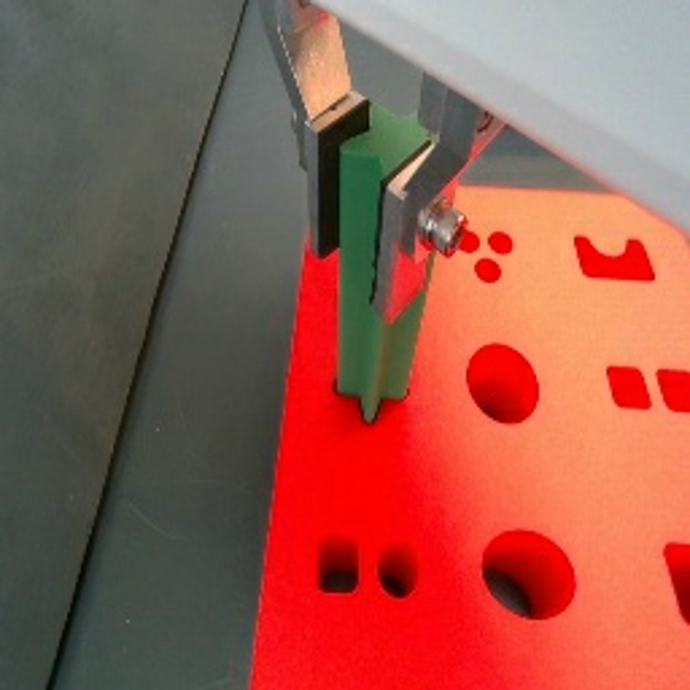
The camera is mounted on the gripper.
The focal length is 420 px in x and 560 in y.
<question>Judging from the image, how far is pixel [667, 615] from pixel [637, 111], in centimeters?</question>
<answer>Roughly 17.5 cm</answer>
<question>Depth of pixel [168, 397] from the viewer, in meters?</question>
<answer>Roughly 0.278 m</answer>
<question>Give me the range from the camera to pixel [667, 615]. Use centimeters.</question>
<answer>Roughly 16.8 cm</answer>
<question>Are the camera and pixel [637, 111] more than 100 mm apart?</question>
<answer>No</answer>
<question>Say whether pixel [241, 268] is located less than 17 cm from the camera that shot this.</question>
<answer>No</answer>
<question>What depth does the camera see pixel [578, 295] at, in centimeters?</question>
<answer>Roughly 23.9 cm</answer>
